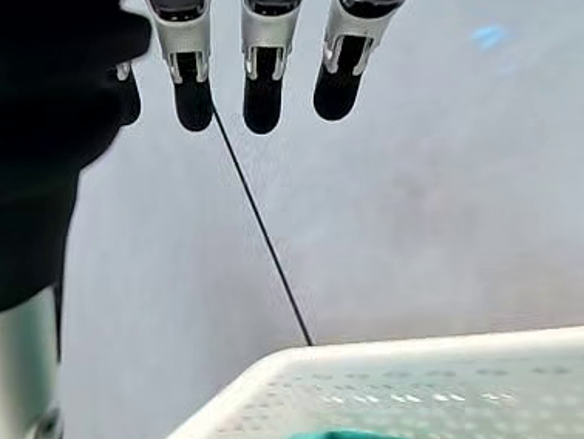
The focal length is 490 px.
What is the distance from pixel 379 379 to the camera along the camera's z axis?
0.321 m

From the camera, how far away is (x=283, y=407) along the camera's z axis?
0.363 m

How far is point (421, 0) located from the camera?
20.17 inches

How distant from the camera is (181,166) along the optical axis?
0.687m

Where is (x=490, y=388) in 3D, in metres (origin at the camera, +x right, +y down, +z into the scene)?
(0.107, 0.093, 0.285)

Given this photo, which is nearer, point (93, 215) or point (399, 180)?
point (399, 180)

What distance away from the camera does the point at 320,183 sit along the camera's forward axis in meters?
0.607

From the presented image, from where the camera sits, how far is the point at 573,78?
1.584ft

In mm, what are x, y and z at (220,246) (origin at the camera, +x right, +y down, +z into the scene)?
(-103, 39, 688)

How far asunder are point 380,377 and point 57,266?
0.950 feet

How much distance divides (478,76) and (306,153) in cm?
19.4

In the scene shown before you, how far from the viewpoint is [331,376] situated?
13.47 inches

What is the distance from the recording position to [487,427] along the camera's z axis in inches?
11.47

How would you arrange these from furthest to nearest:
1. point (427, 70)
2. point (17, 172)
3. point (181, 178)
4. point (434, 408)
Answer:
point (181, 178) → point (427, 70) → point (434, 408) → point (17, 172)

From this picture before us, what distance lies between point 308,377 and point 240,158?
36.0 cm

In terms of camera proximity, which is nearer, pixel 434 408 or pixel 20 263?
pixel 20 263

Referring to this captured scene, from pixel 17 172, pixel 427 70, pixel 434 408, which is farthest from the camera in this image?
pixel 427 70

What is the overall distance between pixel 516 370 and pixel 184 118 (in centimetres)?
21.6

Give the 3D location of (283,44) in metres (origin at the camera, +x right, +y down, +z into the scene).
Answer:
(-0.003, -0.059, 0.168)

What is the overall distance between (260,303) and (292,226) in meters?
0.125

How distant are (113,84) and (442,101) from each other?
20.08 inches

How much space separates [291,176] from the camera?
2.035 ft

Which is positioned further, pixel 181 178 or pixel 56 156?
pixel 181 178
